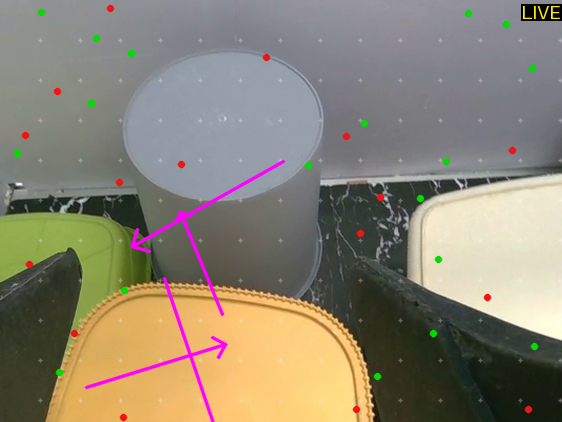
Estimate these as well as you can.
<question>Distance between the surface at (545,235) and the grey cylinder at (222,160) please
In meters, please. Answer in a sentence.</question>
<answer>The segment joining the surface at (545,235) and the grey cylinder at (222,160) has a length of 0.317 m.</answer>
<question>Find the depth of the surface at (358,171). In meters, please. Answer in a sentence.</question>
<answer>As far as I can tell, the surface at (358,171) is 0.738 m from the camera.</answer>
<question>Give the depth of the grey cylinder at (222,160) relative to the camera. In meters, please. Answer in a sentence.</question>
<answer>Relative to the camera, the grey cylinder at (222,160) sits at a depth of 0.407 m.</answer>
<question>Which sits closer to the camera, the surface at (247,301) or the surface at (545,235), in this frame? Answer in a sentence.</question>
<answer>Between the surface at (247,301) and the surface at (545,235), the one more in the foreground is the surface at (247,301).</answer>
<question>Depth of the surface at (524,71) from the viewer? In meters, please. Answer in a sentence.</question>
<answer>The range from the camera to the surface at (524,71) is 0.605 m.</answer>
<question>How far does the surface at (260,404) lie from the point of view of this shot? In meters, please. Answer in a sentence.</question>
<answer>From where the picture was taken, the surface at (260,404) is about 0.280 m away.</answer>
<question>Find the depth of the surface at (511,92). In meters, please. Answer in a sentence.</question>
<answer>Relative to the camera, the surface at (511,92) sits at a depth of 0.634 m.</answer>
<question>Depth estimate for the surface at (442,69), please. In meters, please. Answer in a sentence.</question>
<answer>The camera is separated from the surface at (442,69) by 0.589 m.</answer>
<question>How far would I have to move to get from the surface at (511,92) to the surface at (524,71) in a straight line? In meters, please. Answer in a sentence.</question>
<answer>Measured point to point, the surface at (511,92) and the surface at (524,71) are 0.035 m apart.</answer>
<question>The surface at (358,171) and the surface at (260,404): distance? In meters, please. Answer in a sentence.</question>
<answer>In the real scene, the surface at (358,171) and the surface at (260,404) are separated by 0.509 m, point to point.</answer>
